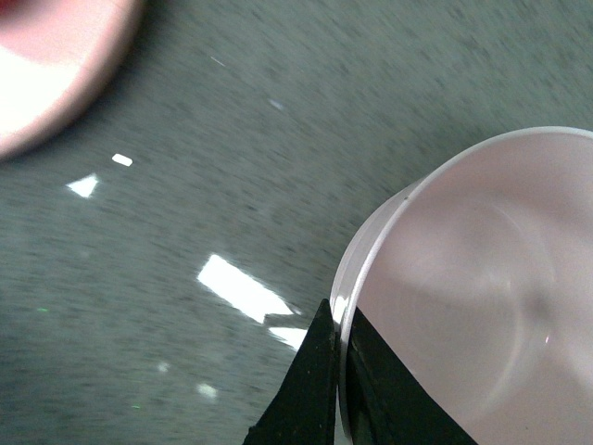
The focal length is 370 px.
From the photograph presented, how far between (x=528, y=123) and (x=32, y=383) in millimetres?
269

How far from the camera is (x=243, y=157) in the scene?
0.178 metres

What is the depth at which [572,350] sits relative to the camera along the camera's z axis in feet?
0.469

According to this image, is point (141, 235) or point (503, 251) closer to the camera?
point (503, 251)

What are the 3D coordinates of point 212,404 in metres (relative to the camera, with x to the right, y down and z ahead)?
(-0.040, 0.084, 0.174)

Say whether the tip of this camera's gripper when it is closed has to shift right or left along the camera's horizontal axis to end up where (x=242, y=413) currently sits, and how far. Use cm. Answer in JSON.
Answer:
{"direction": "left", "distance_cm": 3.4}

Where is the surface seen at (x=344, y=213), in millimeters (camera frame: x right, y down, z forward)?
(22, -6, 170)

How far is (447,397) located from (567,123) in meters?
0.126

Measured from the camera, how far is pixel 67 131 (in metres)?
0.187

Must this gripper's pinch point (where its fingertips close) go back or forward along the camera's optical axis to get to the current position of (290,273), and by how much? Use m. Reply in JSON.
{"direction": "forward", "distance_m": 0.072}

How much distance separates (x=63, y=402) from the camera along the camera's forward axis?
0.604ft

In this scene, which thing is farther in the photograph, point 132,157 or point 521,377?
point 132,157

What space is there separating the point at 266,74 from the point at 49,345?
175 mm

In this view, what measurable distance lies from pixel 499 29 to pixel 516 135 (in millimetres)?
111

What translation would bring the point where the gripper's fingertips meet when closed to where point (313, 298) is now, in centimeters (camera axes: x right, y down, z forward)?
(0.0, 1.0, 6.9)

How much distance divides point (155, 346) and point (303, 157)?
11.7 cm

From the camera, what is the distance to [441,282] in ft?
0.497

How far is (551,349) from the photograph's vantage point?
0.482 ft

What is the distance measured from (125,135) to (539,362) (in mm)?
212

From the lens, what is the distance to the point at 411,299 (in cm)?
15.0

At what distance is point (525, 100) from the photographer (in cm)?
16.1

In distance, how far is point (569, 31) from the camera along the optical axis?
16.1 cm

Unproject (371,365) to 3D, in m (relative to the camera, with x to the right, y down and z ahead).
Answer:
(0.015, 0.028, 0.074)

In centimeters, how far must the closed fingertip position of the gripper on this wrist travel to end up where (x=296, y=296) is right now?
7.2

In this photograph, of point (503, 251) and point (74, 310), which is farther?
point (74, 310)
